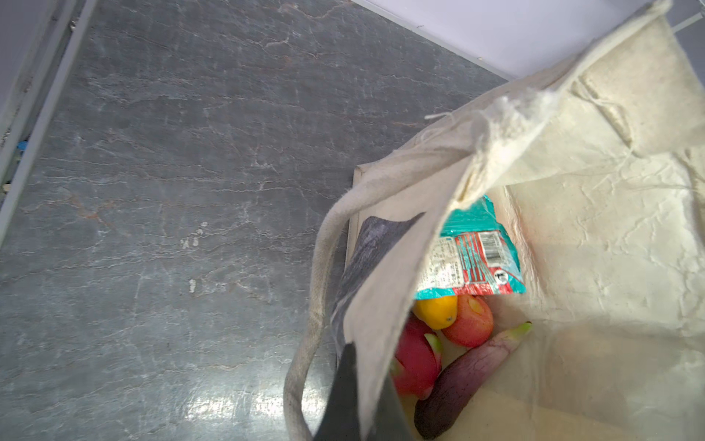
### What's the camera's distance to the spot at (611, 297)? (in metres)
0.242

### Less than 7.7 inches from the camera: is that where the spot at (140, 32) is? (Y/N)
N.

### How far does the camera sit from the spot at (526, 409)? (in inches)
9.8

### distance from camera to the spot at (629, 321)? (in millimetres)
235

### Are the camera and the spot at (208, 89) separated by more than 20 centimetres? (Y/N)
Y.

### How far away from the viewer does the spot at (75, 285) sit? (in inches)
10.0

